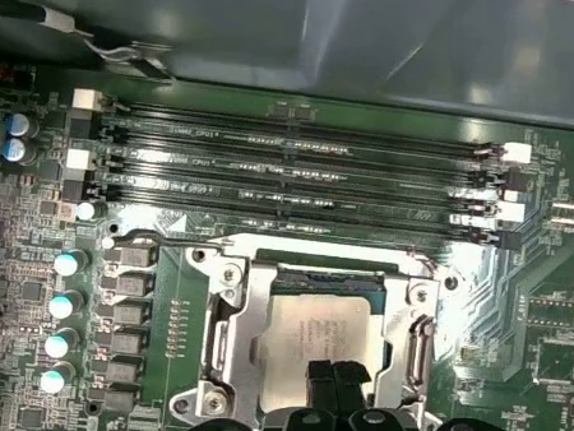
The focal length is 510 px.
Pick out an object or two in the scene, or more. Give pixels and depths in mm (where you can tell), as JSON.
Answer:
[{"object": "silvery cpu cover", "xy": [231, 327], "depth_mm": 179}, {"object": "thin wire lever", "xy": [160, 239]}]

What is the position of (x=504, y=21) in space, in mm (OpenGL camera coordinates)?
(44, 39, -99)

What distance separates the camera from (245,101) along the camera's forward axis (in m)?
0.184

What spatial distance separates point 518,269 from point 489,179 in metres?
0.039

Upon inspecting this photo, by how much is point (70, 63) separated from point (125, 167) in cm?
4.3

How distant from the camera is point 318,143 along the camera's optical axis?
0.185 m

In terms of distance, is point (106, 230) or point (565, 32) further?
point (106, 230)

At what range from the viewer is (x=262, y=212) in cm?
18.6

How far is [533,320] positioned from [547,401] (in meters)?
0.032

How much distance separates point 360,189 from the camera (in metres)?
0.186

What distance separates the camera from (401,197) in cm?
18.6

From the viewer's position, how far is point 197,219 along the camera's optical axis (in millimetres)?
187

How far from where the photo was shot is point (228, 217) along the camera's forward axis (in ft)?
0.612

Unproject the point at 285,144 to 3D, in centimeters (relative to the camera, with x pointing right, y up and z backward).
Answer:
(-0.1, 2.6, -18.5)

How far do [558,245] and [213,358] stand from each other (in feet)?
0.445

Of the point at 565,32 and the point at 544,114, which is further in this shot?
the point at 544,114

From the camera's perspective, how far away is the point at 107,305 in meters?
0.187

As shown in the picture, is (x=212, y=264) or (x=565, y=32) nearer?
(x=565, y=32)
